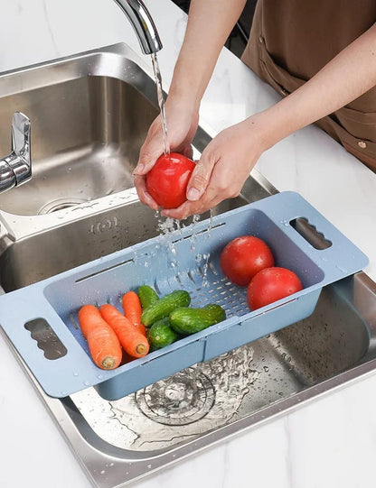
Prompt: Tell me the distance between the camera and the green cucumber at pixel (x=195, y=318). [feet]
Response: 5.1 ft.

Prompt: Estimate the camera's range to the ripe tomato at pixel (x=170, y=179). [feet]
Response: 5.2 ft.

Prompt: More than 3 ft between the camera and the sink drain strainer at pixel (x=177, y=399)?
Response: Yes.

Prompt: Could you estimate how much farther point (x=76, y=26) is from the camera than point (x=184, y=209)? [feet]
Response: 1.8 ft.

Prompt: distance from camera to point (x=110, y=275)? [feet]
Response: 5.3 ft.

